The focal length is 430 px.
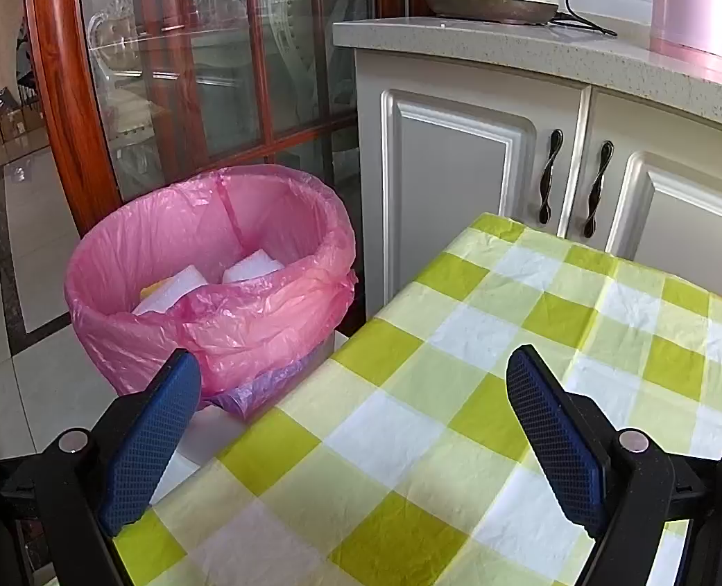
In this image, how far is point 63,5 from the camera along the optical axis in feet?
1.177

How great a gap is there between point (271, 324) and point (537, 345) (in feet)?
0.661

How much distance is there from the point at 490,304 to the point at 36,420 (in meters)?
1.203

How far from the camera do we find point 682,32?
1.262 ft

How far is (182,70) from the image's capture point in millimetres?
567

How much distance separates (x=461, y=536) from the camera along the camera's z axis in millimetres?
207

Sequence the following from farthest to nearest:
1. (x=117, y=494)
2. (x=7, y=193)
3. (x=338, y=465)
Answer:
(x=7, y=193) > (x=338, y=465) > (x=117, y=494)

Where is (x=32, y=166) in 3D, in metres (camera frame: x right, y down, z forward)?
(-2.668, -0.932, 2.595)

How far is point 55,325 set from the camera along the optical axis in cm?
120.6

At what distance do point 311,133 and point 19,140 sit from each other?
14.509 ft

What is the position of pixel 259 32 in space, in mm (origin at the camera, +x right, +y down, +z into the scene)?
(-176, -443, 619)

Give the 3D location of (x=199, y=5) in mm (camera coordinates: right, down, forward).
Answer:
(-256, -445, 525)

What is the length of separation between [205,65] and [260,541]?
66.6 centimetres

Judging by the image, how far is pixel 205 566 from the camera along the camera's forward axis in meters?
0.195

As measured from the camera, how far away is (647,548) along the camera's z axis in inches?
1.76

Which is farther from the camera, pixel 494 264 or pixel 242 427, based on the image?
pixel 494 264

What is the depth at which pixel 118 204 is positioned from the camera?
569mm

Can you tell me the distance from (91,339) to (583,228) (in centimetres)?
53.8

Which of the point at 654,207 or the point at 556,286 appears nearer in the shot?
the point at 556,286

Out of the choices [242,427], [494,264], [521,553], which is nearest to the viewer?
[521,553]

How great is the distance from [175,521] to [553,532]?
219mm

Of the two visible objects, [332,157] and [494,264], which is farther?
[332,157]

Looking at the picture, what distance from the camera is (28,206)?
1.990 meters
